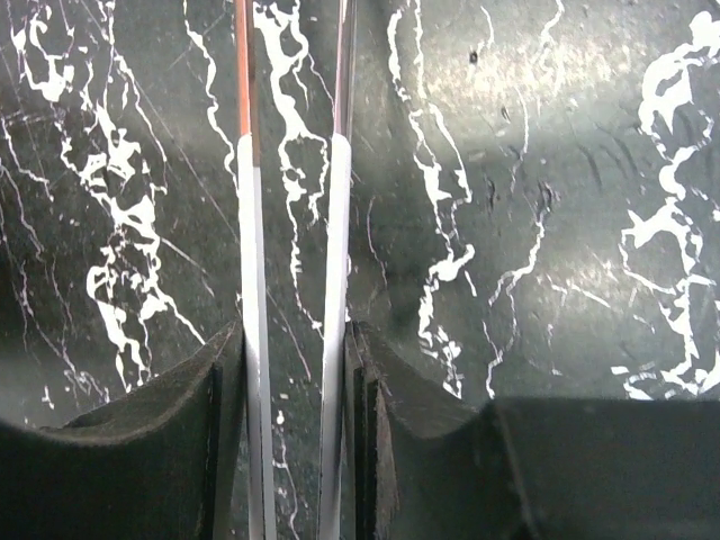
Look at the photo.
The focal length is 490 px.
Prompt: For the point at (422, 257) and the point at (8, 307), whose distance to the camera is larger? Answer in JSON.
Response: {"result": "point at (8, 307)"}

Prompt: How far back from the lens is the point at (47, 38), in cm? A rough figure will do. Answer in JSON.
Response: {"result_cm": 24}

Prompt: What's the camera depth reading for the point at (672, 231), in cm? A rough figure will do. Answer in JSON.
Response: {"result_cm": 20}

Prompt: What is the distance between the camera and the point at (533, 388), in cm? A rough figure will do. Answer in JSON.
Response: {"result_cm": 23}

Prompt: Checking: how far is the point at (420, 96) from my camera right now, in cm? A rough figure will do. Answer in JSON.
Response: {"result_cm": 21}

Prompt: From this vantage point, how far off is the point at (72, 224), in cm? A rough figure will do. Answer in JSON.
Response: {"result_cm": 27}

Prompt: For the log: distance between the point at (420, 96) and the point at (8, 307), in cm? A rough figure will do. Answer in JSON.
Response: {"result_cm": 28}

